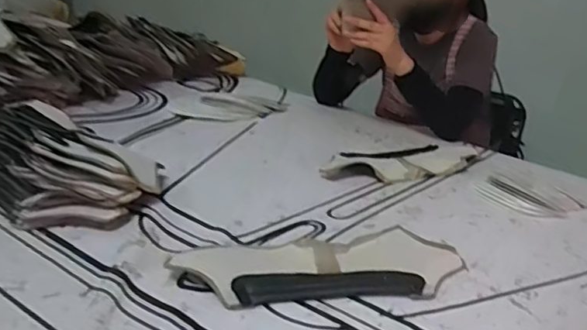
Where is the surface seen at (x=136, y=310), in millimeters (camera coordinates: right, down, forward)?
(-166, 161, 665)

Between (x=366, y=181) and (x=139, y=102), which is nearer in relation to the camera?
(x=366, y=181)

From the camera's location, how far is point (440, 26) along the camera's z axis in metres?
1.355

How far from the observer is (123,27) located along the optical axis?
5.305 feet

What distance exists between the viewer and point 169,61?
1.611 meters

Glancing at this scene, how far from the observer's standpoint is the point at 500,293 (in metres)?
0.690

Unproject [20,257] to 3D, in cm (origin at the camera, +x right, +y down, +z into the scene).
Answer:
(-34.8, 12.4, 82.9)

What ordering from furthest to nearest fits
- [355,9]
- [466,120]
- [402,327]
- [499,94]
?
[499,94] → [466,120] → [355,9] → [402,327]

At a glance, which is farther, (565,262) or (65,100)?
(65,100)

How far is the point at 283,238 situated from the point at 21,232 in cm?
34.8

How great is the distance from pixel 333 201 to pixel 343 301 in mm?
301

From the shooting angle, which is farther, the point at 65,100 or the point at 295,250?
the point at 65,100

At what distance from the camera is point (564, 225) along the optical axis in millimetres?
858

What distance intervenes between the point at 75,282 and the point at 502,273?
0.538 metres

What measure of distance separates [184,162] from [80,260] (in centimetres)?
34.2

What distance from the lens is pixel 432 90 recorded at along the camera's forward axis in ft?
4.345

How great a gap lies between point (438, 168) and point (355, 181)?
19.0cm

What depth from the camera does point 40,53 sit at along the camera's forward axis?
1276 mm

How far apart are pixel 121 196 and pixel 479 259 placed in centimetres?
51.5

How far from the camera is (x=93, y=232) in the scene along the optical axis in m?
0.837

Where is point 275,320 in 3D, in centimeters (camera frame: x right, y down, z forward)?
(-1.6, 17.5, 64.6)

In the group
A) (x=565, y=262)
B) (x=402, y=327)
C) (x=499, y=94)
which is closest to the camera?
(x=402, y=327)

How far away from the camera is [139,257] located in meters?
0.770
